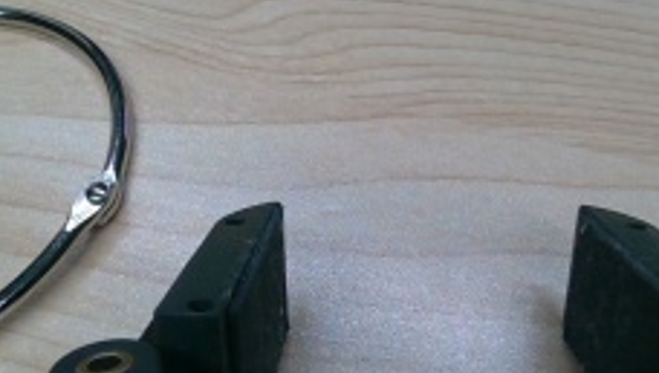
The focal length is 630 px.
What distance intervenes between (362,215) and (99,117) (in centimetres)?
6.0

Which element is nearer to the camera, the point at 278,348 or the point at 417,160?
the point at 278,348

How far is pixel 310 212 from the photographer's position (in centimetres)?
12.1

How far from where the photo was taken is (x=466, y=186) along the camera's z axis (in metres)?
0.122

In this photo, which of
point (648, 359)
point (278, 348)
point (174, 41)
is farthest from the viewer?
point (174, 41)

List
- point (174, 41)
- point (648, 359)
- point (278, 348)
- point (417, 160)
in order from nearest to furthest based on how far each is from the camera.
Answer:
point (648, 359), point (278, 348), point (417, 160), point (174, 41)

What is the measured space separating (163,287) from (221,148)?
0.104 ft

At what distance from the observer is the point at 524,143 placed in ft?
0.419

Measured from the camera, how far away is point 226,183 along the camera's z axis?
0.413ft

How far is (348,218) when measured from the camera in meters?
0.120

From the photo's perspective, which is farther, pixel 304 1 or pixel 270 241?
pixel 304 1

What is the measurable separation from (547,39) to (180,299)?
10.9cm

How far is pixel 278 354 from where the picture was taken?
10.2 cm

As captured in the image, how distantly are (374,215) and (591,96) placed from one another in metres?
0.056

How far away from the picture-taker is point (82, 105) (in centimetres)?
13.9

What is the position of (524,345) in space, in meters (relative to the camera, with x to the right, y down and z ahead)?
(0.034, 0.027, 0.104)

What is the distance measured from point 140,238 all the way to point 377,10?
0.076m

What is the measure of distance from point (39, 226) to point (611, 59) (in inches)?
4.92

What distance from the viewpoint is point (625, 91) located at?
0.134 metres

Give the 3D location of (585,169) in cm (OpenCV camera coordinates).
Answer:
(5.2, -0.3, 12.4)

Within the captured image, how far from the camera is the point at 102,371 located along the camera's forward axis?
2.64 inches

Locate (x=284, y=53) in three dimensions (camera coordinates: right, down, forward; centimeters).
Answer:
(-1.0, -2.9, 14.4)

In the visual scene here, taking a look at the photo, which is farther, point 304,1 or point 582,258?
point 304,1
